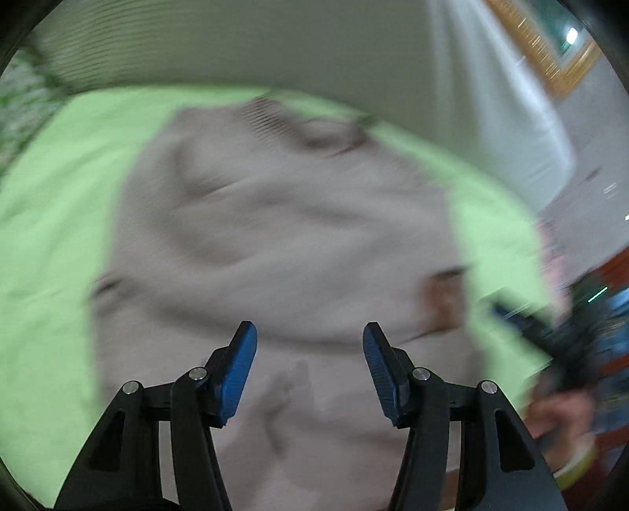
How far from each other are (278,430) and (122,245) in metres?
0.195

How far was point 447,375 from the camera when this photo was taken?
22.1cm

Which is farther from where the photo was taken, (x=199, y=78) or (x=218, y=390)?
(x=199, y=78)

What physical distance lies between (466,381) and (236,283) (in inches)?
11.03

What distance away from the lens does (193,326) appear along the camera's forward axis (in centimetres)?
15.9

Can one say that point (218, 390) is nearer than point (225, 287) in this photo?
Yes

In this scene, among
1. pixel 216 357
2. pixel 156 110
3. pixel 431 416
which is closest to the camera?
pixel 431 416

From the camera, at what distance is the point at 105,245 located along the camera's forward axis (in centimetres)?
15.6

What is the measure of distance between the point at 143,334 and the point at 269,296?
0.348 ft

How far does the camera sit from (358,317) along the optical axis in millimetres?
209

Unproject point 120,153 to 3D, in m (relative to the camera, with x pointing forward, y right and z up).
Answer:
(0.180, -0.206, 0.116)

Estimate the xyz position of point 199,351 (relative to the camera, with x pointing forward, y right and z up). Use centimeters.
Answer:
(15.4, -8.2, -6.5)

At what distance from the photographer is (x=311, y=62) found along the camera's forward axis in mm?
243

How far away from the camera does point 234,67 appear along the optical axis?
0.236 meters

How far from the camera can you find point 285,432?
0.497 ft

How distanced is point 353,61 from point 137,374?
40.7 cm

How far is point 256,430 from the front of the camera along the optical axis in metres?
0.146
